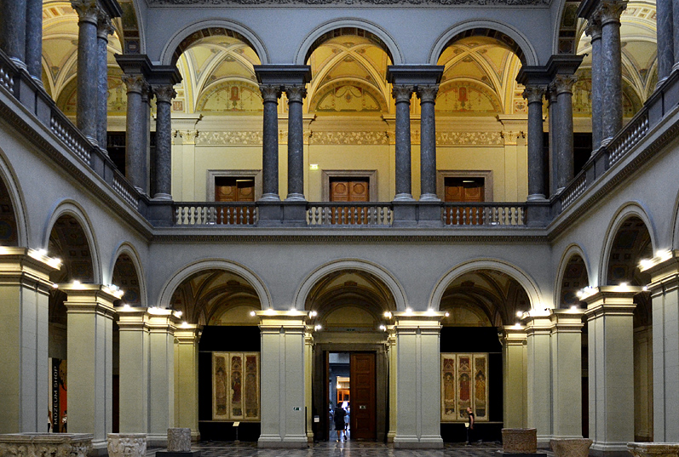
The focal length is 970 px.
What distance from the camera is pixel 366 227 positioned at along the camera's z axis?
2437 centimetres

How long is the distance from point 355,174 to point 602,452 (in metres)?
13.2

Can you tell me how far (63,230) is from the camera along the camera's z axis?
18.6 m

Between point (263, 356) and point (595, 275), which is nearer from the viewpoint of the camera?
point (595, 275)

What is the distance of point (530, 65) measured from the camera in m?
25.1

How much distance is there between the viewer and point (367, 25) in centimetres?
2546

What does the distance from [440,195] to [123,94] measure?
34.4 ft

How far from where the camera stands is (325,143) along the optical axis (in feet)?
99.3

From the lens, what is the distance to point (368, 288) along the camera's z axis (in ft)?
102

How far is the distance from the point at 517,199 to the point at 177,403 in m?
11.9

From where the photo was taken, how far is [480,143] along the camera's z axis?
99.2ft

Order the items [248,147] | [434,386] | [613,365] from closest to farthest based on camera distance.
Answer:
1. [613,365]
2. [434,386]
3. [248,147]

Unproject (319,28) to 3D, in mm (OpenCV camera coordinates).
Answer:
(-514, -5262, 25401)

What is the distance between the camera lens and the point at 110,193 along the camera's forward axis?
65.5ft

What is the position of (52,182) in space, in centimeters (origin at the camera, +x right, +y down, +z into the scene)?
(-495, -79, 1672)

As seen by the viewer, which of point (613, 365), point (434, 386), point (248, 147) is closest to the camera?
point (613, 365)

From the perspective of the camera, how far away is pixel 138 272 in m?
23.4

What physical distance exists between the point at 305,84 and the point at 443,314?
280 inches

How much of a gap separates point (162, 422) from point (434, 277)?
7.83m

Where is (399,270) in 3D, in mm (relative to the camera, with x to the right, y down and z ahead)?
(1508, 1055, 24405)

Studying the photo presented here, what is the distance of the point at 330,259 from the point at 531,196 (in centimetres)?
546

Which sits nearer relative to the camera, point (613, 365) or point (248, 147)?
point (613, 365)

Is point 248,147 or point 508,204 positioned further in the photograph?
point 248,147
